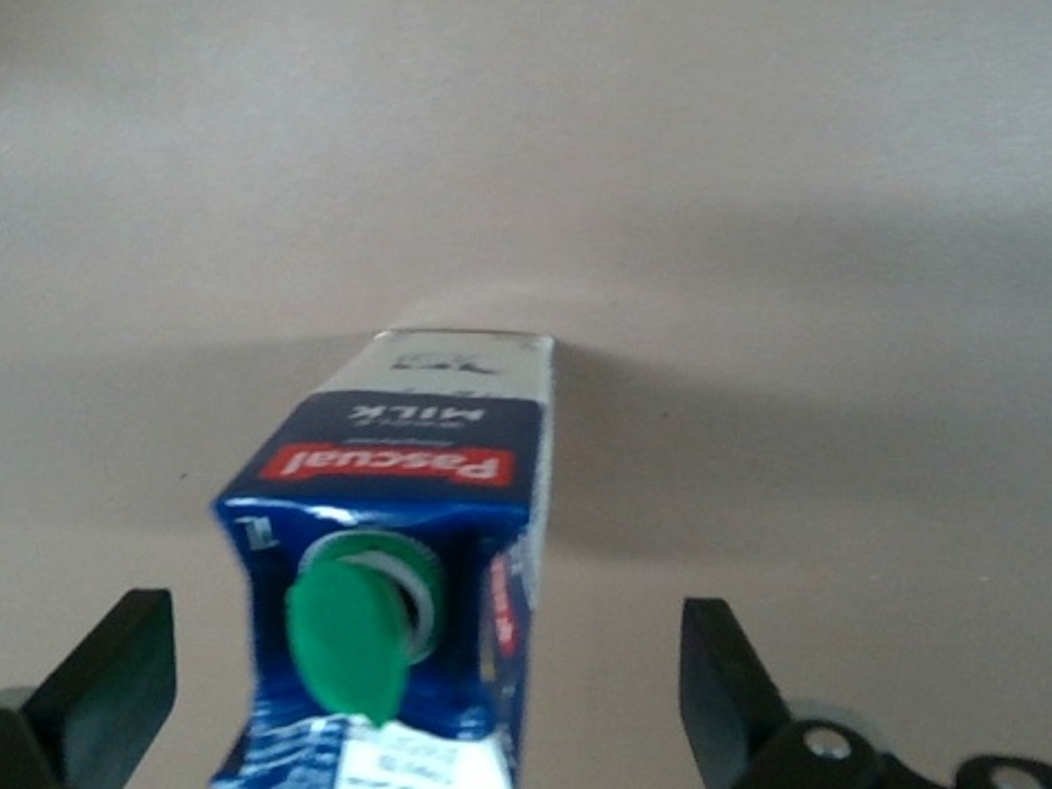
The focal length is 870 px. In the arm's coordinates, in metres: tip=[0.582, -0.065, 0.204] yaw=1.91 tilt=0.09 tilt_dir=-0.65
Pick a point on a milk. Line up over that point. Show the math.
Milk: at (399, 587)
Going straight down, the gripper lands at: (437, 612)
Error right in the image ≈ -0.008 m
Error up in the image ≈ 0.005 m
Image right, in the arm's axes = (cos(yaw), sin(yaw)) = (cos(1.91), sin(1.91)) = (-0.333, 0.943)
Image up, in the arm's axes = (-sin(yaw), cos(yaw)) = (-0.943, -0.333)
Move = error right · image right + error up · image up = -0.008 · (-0.333, 0.943) + 0.005 · (-0.943, -0.333) = (-0.002, -0.009) m
Goal = tip + move = (0.582, -0.065) + (-0.002, -0.009) = (0.580, -0.074) m
Distance to move = √((-0.002)² + (-0.009)²) = 0.009 m
Lined up before the move (within 0.02 m)? 0.009 < 0.02, so yes
